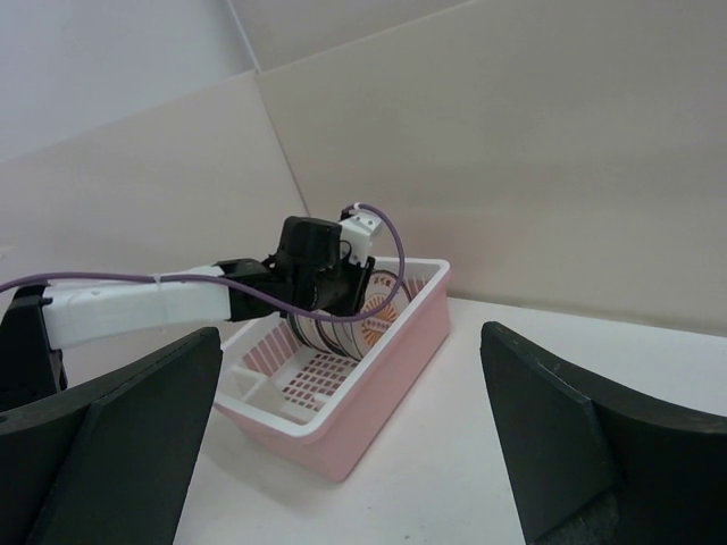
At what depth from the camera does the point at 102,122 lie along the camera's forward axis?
0.807m

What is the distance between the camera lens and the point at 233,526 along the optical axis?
25.65 inches

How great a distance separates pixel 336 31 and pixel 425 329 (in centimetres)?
57.7

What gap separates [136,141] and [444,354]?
2.267 feet

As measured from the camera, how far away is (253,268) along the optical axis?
21.26 inches

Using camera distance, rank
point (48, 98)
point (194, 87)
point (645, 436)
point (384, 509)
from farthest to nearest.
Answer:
1. point (194, 87)
2. point (48, 98)
3. point (384, 509)
4. point (645, 436)

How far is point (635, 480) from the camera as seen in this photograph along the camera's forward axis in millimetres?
63

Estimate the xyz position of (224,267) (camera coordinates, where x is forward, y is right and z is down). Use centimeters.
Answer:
(53.9, -17.0, -1.0)

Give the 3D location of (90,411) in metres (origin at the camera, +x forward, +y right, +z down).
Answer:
(0.081, -0.050, 0.025)

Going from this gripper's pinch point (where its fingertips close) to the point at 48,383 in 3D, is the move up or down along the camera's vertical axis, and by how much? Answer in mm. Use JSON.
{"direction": "down", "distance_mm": 84}

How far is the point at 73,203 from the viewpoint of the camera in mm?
754

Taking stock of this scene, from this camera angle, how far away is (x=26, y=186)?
70.3 cm

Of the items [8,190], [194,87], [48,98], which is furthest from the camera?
[194,87]

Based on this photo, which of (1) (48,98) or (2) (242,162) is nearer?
(1) (48,98)

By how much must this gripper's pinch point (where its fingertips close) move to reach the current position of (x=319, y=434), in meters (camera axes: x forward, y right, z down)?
(0.418, -0.053, 0.181)

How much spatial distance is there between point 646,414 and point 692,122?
0.646 metres

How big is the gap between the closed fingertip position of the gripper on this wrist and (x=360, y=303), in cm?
50.7

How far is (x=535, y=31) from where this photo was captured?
608 millimetres

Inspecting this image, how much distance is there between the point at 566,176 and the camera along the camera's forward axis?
69.4cm

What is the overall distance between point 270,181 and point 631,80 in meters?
0.744

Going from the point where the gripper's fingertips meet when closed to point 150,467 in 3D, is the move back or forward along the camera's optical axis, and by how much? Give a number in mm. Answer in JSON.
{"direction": "back", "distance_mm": 49}

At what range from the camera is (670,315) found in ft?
2.337

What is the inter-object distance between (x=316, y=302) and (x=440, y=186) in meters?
0.396

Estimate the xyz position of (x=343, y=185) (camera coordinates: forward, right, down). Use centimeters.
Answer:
(101.0, -4.9, -20.3)

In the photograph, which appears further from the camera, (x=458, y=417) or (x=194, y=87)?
(x=194, y=87)

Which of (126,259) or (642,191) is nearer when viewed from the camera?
(642,191)

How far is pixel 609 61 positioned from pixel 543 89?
0.296 ft
